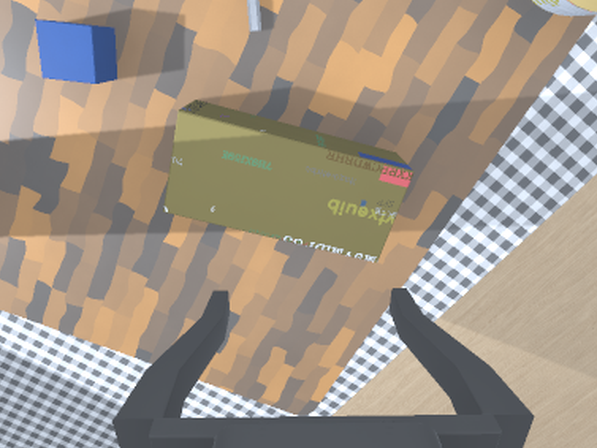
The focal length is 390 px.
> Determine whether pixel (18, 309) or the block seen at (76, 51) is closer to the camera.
That's the block seen at (76, 51).
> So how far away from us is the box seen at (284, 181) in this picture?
21.4 cm.
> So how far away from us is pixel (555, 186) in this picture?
Maybe 26.3 cm.
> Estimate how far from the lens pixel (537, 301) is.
The depth is 141.3 cm.
